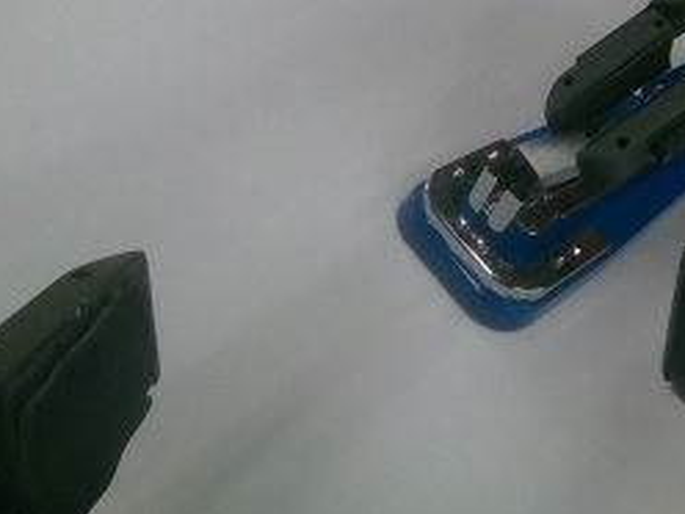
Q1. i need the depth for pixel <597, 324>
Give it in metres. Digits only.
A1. 0.195

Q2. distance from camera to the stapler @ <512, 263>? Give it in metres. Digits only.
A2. 0.180

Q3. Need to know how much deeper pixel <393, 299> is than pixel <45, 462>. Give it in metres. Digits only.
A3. 0.119

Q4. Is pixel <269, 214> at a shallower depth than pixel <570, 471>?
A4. No

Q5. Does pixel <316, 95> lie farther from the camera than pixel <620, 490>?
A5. Yes

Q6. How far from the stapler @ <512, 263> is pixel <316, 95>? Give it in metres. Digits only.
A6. 0.102

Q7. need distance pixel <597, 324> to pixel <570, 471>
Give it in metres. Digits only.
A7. 0.051

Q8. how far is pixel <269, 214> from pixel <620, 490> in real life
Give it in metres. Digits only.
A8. 0.131

